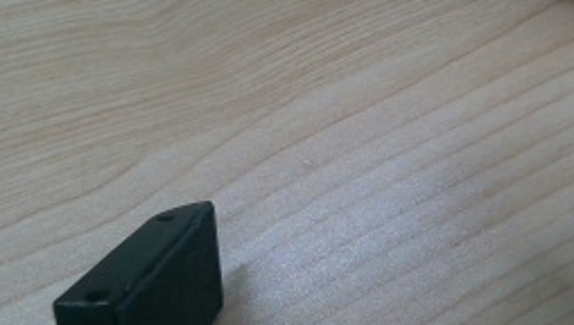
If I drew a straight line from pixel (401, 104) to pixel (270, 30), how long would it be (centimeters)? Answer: around 4.5 centimeters
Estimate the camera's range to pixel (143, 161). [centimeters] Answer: around 12.6 centimeters
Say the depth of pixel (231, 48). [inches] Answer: around 5.7 inches
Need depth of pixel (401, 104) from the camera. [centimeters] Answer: around 12.7 centimeters
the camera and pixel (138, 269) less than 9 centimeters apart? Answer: yes
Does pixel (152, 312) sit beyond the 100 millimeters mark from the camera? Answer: no
